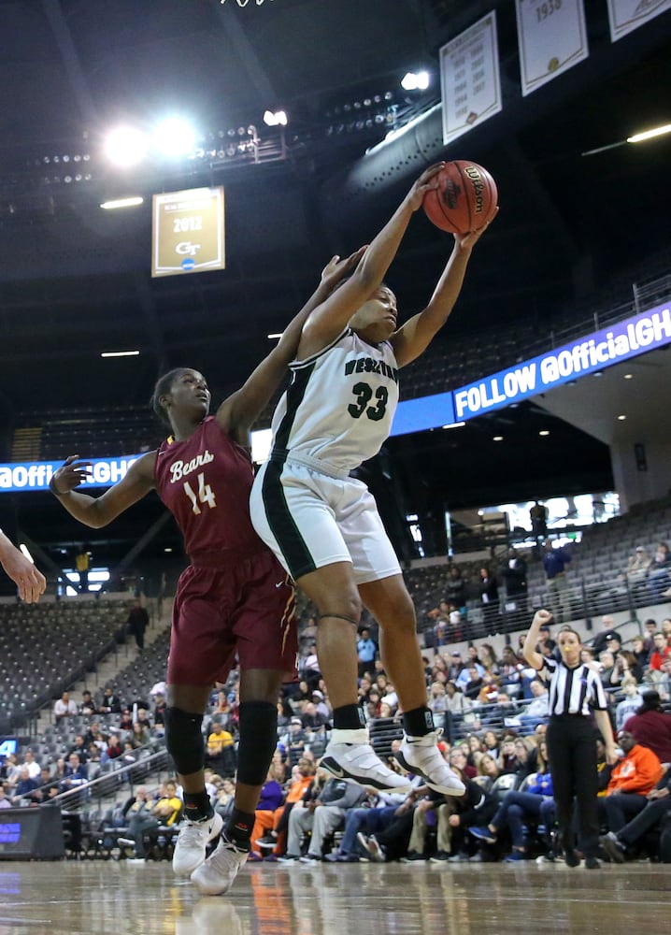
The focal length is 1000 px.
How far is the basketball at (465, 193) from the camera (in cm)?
370.9
